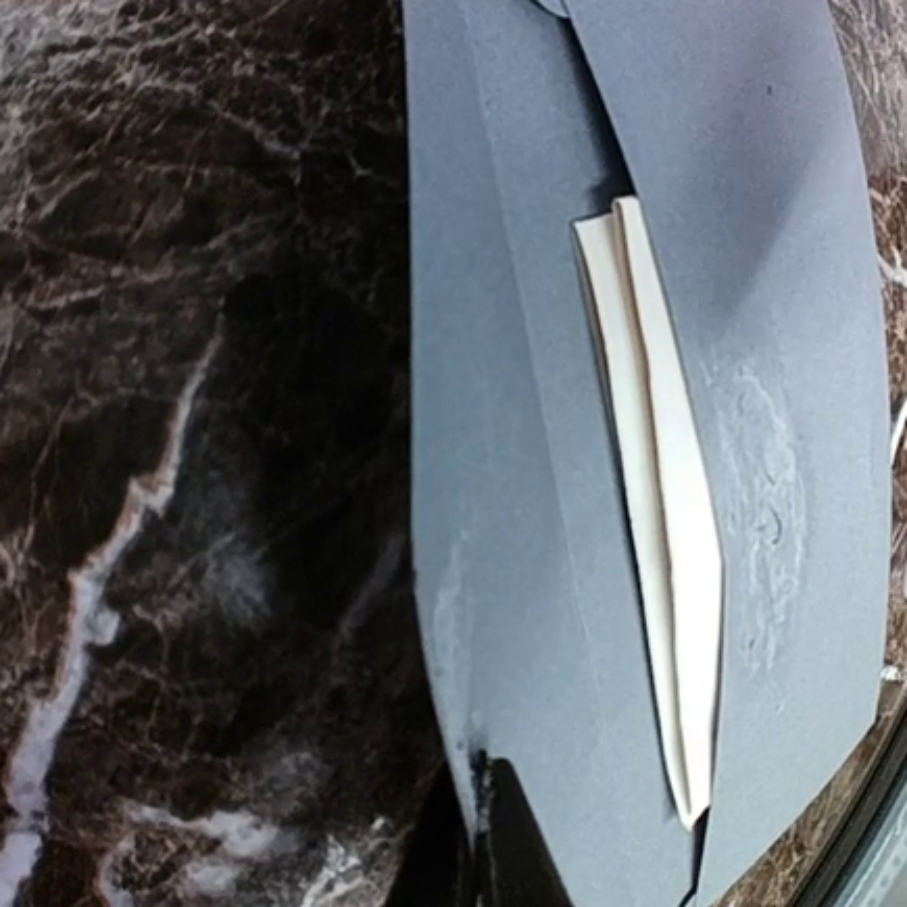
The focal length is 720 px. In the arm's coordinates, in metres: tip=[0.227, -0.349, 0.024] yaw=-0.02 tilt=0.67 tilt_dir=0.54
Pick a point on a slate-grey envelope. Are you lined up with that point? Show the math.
Slate-grey envelope: at (586, 74)
Where the gripper would land, going straight down: (439, 758)
Gap right in the picture ≈ 0.025 m
Gap up in the picture ≈ 0.105 m
Picture right, in the arm's axes = (cos(yaw), sin(yaw)) = (cos(-0.02), sin(-0.02)) = (1.000, -0.020)
Picture up, in the arm's axes = (-sin(yaw), cos(yaw)) = (0.020, 1.000)
Move = gap right × picture right + gap up × picture up = 0.025 × (1.000, -0.020) + 0.105 × (0.020, 1.000) = (0.027, 0.104) m
Target = tip + move = (0.227, -0.349) + (0.027, 0.104) = (0.254, -0.245) m
Distance to move = √(0.027² + 0.104²) = 0.107 m
Lined up (within 0.02 m)? 0.107 ≥ 0.02, so no
